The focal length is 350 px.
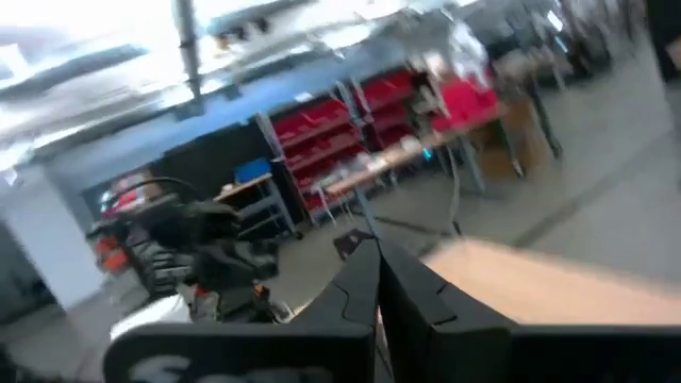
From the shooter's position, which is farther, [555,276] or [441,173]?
[441,173]

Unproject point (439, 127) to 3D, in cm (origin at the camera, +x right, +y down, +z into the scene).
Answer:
(87.6, -59.2, 306.8)

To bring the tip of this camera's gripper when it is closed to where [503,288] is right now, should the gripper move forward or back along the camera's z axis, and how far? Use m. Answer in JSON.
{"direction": "forward", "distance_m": 0.282}

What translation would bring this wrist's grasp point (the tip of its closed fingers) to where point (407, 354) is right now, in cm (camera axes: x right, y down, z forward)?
(0.3, 1.5, -3.8)

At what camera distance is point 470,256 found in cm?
48.3

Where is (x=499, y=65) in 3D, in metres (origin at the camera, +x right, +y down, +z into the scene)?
(1.607, -1.305, 3.482)

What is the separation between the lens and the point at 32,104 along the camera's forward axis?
365.1 cm

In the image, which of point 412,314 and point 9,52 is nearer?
point 412,314

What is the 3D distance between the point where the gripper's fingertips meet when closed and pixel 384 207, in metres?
4.257

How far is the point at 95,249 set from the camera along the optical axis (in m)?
2.300

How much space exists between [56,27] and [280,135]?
7.709ft

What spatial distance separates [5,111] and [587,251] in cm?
539.5

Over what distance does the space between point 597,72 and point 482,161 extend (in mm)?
2618

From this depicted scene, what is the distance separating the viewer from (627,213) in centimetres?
221.8

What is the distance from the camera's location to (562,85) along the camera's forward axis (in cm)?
460.3

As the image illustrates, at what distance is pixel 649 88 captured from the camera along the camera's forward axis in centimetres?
430.5

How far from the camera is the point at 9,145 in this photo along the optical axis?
382.6 cm

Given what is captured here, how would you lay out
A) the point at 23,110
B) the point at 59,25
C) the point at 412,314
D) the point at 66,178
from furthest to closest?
the point at 66,178, the point at 23,110, the point at 59,25, the point at 412,314

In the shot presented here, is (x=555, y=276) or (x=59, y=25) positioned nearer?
(x=555, y=276)

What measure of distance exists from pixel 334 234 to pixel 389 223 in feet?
2.274

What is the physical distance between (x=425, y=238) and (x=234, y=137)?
2.701 metres

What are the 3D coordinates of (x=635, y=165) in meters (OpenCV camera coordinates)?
(2.386, -0.227, 2.762)

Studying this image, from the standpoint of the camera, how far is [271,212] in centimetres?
445.7

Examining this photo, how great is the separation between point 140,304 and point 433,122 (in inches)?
109.46

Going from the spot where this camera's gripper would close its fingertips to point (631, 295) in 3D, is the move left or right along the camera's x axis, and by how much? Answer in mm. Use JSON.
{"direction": "right", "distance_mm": 252}

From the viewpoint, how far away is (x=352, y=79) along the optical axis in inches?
182.97

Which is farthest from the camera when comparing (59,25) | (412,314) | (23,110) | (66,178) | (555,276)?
(66,178)
